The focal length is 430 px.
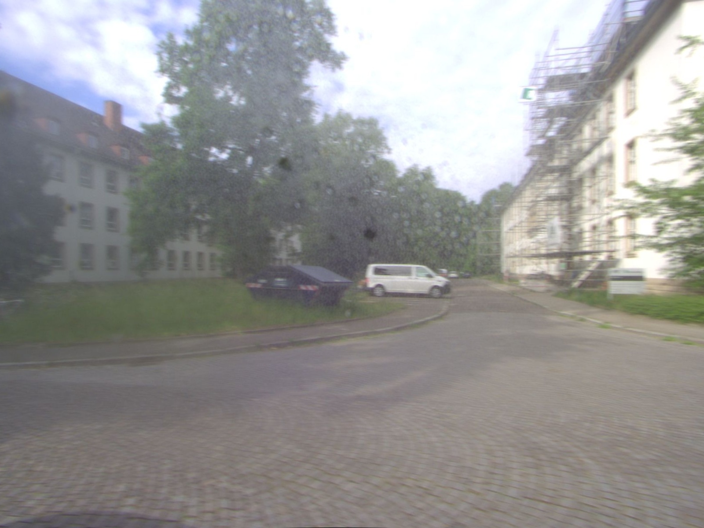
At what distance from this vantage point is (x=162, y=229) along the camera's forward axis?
28.0 meters

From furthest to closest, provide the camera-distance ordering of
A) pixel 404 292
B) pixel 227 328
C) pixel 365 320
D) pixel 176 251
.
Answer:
pixel 176 251 → pixel 404 292 → pixel 365 320 → pixel 227 328

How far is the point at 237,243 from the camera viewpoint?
29.6 metres

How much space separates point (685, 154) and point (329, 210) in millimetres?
33017

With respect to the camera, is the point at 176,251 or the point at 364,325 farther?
the point at 176,251

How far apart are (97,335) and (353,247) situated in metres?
35.5

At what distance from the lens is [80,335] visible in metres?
9.67

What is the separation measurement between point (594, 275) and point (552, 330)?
1959cm

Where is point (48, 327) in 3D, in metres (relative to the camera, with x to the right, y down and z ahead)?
(-7.35, 1.47, 10.13)

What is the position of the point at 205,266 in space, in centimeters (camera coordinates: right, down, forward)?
(-1910, 33, 5549)

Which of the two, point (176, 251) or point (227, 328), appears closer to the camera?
point (227, 328)

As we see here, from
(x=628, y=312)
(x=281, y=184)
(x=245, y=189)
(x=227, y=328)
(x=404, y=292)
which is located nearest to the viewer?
(x=227, y=328)

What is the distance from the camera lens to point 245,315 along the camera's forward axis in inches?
467

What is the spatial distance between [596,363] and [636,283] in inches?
509

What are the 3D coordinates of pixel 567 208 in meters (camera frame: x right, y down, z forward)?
(17.09, -4.21, 35.25)

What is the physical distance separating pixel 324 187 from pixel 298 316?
39492 millimetres

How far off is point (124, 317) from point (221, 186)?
26.4 m

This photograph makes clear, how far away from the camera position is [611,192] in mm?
25208

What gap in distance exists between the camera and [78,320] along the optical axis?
10516 mm

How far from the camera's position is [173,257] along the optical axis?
49.4 m

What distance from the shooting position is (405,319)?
46.1ft

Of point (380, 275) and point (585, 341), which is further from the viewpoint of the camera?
point (380, 275)

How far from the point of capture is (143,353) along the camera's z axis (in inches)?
333
